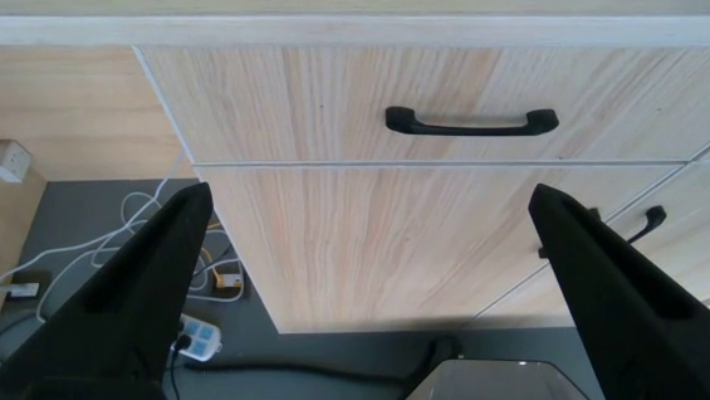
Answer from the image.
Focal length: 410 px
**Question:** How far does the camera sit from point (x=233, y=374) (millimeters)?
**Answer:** 943 mm, roughly.

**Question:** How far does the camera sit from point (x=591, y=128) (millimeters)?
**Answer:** 339 mm, roughly.

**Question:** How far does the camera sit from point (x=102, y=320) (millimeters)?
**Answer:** 76 mm, roughly.

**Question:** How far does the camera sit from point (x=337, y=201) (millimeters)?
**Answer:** 422 mm, roughly.

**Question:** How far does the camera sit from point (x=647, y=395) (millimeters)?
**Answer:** 83 mm, roughly.

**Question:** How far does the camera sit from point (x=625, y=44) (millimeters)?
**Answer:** 265 mm, roughly.

